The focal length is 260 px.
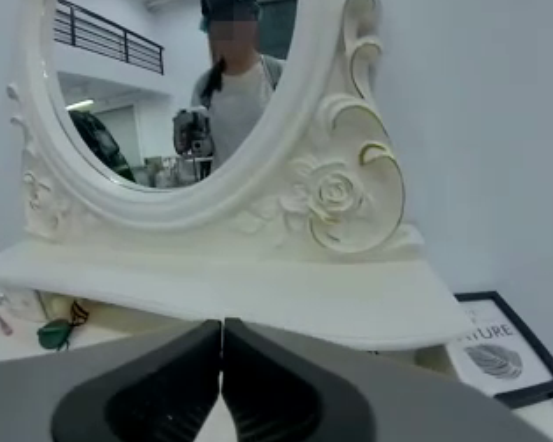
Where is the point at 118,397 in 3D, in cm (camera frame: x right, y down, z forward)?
(-3.6, 4.5, 5.2)

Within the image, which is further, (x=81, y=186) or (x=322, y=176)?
(x=81, y=186)

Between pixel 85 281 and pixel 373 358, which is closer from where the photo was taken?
pixel 373 358

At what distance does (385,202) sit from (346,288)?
11.1cm

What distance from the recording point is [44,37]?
0.299m

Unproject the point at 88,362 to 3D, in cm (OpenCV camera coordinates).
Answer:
(-5.2, 4.3, 6.1)

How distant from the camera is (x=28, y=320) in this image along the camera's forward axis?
32.6 cm

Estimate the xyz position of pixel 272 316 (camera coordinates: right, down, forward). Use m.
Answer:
(-0.002, 0.095, 0.260)

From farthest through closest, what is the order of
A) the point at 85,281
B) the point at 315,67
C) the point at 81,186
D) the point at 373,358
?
the point at 81,186, the point at 85,281, the point at 315,67, the point at 373,358

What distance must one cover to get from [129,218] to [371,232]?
0.339 meters

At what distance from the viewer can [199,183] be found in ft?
1.083

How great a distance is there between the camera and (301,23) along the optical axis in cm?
26.5

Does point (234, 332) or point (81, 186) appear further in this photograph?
point (81, 186)

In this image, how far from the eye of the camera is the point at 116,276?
0.324m

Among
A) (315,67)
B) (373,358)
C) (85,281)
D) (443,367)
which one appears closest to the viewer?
(373,358)

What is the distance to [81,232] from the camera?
0.394 m

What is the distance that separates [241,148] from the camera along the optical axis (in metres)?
0.307

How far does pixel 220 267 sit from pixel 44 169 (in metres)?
0.368

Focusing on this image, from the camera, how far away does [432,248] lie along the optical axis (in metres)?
0.354

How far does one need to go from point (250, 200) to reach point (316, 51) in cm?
19.5

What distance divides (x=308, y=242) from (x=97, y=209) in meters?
0.325

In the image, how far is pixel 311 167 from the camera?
0.312 m

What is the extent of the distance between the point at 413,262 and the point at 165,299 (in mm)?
309
